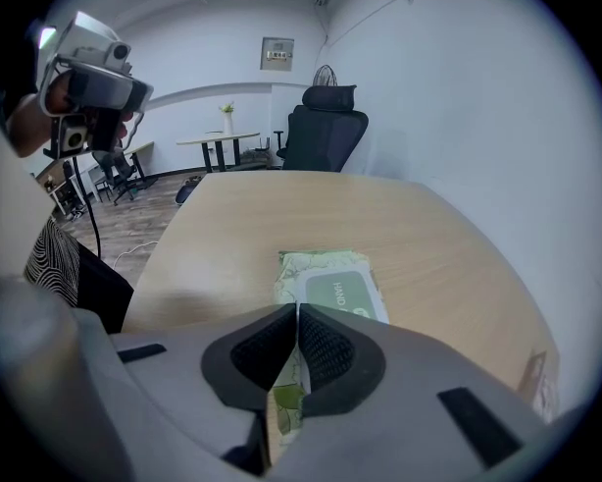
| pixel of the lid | (340,294) |
